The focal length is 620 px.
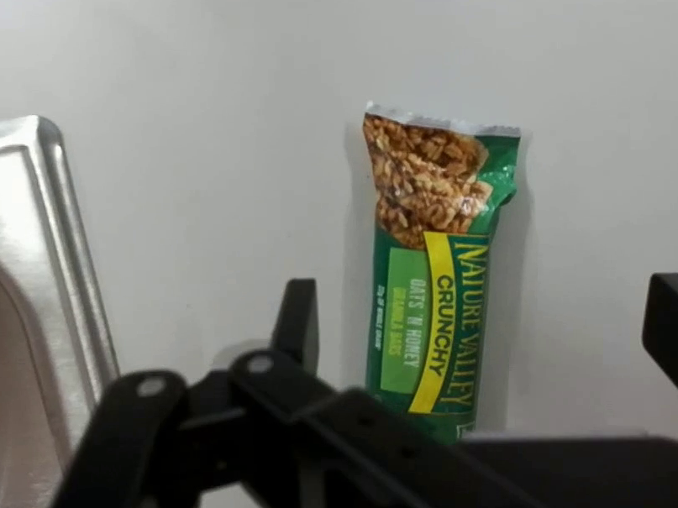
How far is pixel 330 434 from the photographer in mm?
90

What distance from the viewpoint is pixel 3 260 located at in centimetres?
24.3

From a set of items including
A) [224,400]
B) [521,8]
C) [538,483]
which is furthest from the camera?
[521,8]

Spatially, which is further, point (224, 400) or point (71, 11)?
point (71, 11)

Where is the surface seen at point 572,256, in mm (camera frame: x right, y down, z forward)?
(87, 1, 226)

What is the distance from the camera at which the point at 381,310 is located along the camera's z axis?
8.78 inches

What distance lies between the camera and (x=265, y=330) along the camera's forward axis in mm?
245

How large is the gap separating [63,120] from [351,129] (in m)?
0.11

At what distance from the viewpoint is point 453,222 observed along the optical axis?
20.8cm

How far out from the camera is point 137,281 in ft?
0.81

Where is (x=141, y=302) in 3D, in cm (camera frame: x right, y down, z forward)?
(-7.7, 1.9, 24.7)

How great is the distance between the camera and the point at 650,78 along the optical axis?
209 mm

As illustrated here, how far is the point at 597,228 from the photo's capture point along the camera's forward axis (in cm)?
22.3

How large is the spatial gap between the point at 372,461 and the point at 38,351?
0.21m

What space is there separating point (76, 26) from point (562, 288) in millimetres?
202

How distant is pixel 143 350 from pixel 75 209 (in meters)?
0.06

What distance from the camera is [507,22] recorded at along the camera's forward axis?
210 millimetres

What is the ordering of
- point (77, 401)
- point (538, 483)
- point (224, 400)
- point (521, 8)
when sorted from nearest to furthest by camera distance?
1. point (538, 483)
2. point (224, 400)
3. point (521, 8)
4. point (77, 401)

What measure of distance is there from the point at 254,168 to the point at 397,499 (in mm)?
169

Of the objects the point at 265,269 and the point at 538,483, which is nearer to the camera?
the point at 538,483

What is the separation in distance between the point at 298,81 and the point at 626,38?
4.54 inches

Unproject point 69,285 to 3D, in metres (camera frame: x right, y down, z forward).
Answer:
(-0.104, 0.012, 0.243)

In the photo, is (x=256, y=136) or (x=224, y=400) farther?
(x=256, y=136)
